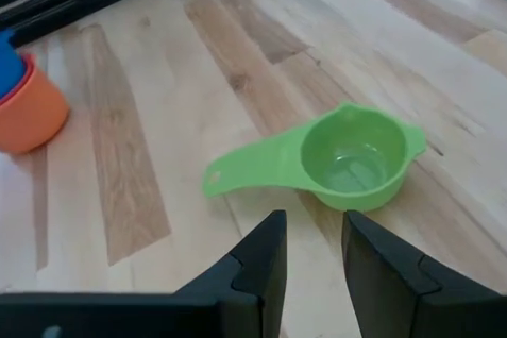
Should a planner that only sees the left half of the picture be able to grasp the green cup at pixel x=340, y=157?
No.

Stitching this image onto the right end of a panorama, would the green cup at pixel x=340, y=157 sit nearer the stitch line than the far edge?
No.

